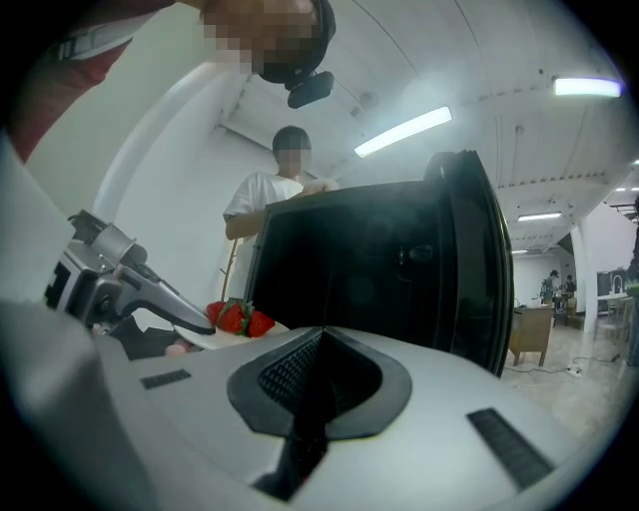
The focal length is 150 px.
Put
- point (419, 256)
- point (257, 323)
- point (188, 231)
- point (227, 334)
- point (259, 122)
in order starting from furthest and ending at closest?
point (259, 122) > point (188, 231) > point (419, 256) > point (257, 323) > point (227, 334)

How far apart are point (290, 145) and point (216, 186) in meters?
1.606

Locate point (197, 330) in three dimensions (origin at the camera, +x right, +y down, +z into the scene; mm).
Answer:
(-123, 75, 110)

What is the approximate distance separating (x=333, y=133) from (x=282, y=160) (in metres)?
1.745

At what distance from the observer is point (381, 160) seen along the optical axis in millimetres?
2119

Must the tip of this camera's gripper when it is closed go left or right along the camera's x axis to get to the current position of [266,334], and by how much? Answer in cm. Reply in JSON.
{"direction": "left", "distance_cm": 6.7}

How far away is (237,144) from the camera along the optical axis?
5.645ft

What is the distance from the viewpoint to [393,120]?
1422 millimetres

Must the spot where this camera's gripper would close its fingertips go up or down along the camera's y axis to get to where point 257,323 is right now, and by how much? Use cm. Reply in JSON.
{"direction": "down", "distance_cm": 3.4}

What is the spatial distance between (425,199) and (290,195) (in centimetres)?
57.2

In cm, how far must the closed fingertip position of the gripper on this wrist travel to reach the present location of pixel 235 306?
11.7

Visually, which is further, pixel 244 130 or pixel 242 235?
pixel 244 130

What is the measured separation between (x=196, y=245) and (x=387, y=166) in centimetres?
299.2

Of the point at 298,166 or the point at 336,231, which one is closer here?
the point at 336,231

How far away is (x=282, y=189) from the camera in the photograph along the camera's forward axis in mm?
619

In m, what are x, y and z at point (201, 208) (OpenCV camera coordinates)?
(-1.482, -0.548, 1.470)

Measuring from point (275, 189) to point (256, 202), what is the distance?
4.05 inches

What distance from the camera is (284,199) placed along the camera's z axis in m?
0.597

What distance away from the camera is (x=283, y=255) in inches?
13.44

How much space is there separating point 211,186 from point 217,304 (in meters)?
2.097

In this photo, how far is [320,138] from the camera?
75.19 inches

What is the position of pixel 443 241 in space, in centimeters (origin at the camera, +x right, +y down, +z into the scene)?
(15.1, -1.6, 16.2)

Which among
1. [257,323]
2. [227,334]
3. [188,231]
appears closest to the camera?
[227,334]

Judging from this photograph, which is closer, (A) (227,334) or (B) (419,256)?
(A) (227,334)

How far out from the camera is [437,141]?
1.490 metres

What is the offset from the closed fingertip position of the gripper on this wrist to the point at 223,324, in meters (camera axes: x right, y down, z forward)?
(-0.110, 0.029, 0.039)

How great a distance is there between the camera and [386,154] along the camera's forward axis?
1.977 m
